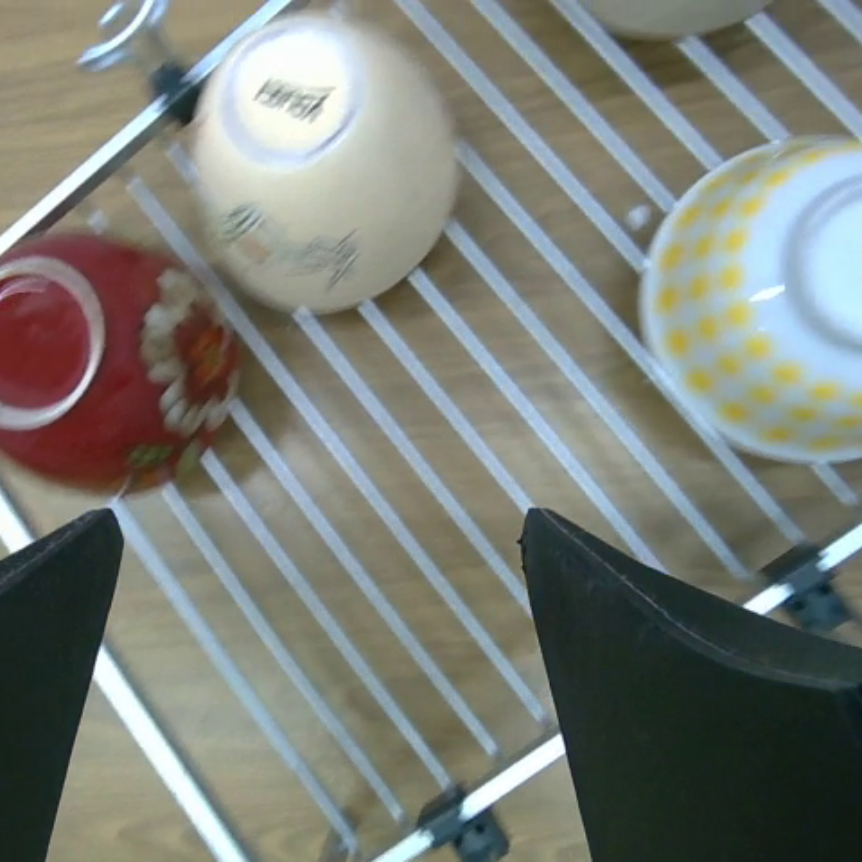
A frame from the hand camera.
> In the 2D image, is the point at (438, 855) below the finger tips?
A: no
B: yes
B
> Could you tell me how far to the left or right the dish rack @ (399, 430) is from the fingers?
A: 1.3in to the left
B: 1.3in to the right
B
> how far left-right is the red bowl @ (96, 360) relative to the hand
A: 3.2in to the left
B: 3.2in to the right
A
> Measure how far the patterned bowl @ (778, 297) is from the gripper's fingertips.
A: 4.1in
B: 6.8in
B
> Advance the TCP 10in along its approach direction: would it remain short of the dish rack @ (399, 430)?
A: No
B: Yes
A
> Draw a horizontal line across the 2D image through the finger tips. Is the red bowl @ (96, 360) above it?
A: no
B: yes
B
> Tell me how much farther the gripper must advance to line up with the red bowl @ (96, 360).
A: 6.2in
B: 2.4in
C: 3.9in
C
